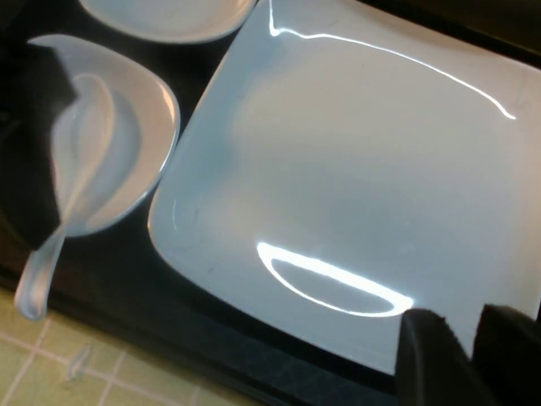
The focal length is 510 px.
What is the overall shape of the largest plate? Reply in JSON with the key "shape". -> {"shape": "square with rounded corners"}
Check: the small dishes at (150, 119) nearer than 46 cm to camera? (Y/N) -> Y
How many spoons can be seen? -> There is one spoon.
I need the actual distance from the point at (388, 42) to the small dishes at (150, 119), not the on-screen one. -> 18.1 cm
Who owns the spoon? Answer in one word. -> Unknown
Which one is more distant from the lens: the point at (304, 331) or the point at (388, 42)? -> the point at (388, 42)
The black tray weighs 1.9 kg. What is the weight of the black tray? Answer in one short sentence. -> The black tray weighs 1.9 kg.
